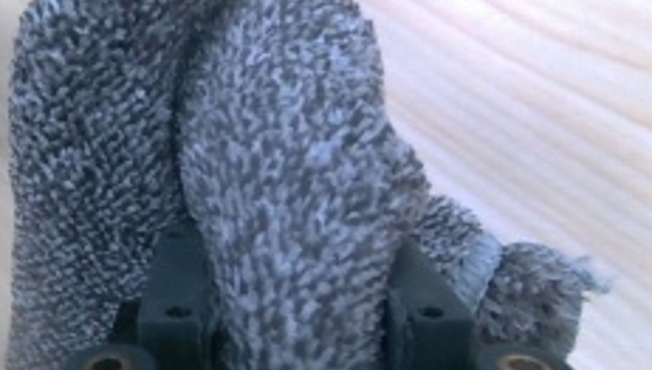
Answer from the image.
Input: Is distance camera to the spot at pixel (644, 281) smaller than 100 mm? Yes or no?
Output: no
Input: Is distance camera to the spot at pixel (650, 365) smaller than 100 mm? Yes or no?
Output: no
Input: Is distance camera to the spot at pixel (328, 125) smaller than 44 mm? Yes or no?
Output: no
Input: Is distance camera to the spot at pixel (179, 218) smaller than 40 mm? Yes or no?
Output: no
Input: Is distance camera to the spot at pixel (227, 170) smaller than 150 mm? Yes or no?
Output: yes
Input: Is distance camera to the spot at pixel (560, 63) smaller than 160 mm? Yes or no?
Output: no
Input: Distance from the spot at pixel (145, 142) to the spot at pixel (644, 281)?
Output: 140 mm
